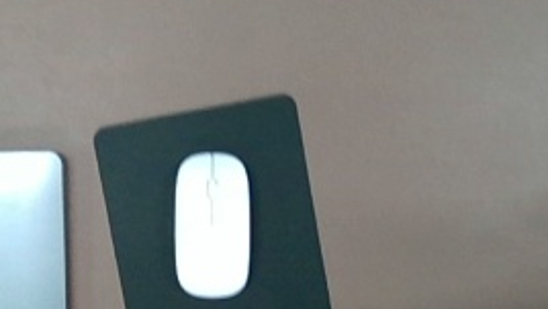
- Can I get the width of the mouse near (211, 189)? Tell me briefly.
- About 58 mm.
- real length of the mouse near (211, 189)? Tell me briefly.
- Approximately 113 mm.
